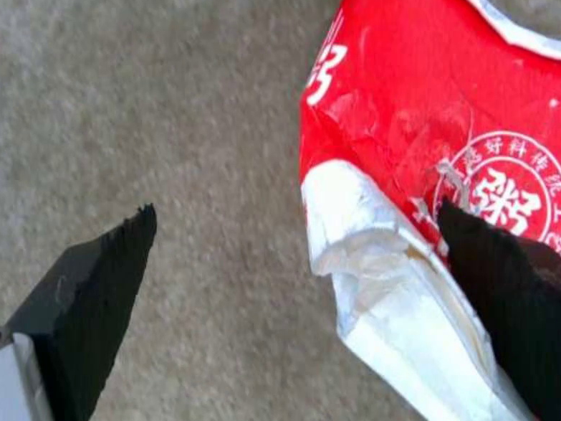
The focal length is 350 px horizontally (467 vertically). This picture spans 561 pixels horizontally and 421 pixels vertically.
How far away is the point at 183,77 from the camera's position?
16.2 cm

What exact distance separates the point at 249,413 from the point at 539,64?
152 millimetres

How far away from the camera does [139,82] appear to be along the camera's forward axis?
16.6cm

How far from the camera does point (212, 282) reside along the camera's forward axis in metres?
0.15

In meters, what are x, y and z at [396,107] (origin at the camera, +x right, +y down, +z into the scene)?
(0.045, -0.030, 0.138)

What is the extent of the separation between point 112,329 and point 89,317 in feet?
0.04

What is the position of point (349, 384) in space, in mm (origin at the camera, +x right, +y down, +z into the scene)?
(28, 52, 139)

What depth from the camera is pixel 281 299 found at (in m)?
0.15

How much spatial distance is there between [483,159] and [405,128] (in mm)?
30

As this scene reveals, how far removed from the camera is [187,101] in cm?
16.0

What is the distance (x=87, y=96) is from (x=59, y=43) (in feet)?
0.09

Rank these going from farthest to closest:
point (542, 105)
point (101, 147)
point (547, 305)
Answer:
1. point (101, 147)
2. point (542, 105)
3. point (547, 305)

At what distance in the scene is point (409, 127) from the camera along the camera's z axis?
0.14m

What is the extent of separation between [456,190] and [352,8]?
0.07m

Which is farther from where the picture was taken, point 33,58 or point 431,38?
point 33,58

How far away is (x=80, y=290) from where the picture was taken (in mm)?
81

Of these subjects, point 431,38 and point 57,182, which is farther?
point 57,182

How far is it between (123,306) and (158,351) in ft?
0.20

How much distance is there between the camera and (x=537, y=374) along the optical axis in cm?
8.4

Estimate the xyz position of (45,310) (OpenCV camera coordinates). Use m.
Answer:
(-0.053, 0.017, 0.075)

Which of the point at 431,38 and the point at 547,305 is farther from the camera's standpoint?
the point at 431,38

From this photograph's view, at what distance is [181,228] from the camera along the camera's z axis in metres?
0.16

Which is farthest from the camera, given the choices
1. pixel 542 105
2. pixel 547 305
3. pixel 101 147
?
pixel 101 147
